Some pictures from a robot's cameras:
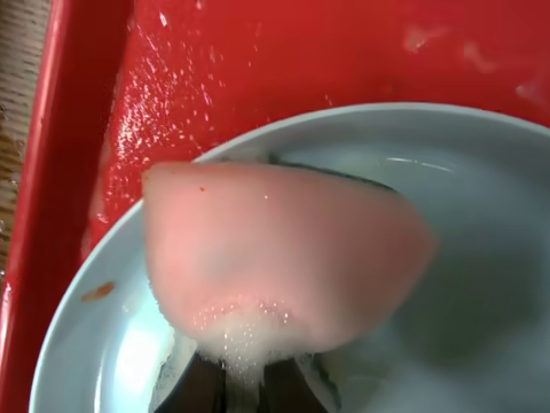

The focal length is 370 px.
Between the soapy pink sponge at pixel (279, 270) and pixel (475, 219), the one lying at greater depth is pixel (475, 219).
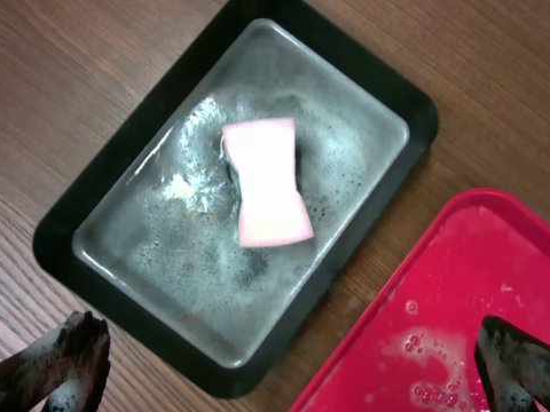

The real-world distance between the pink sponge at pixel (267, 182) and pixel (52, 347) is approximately 206 mm.
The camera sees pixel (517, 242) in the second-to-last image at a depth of 107 mm.
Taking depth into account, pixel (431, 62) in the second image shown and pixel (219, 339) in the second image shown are 298 mm apart.
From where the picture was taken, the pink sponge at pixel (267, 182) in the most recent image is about 274 mm away.
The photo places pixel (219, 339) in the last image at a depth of 293 mm.
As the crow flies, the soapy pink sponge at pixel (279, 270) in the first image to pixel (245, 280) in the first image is 8 mm.
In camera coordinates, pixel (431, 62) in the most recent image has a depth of 324 mm.
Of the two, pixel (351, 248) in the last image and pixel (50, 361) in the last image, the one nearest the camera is pixel (50, 361) in the last image.
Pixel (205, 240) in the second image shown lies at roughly 300 mm from the camera.
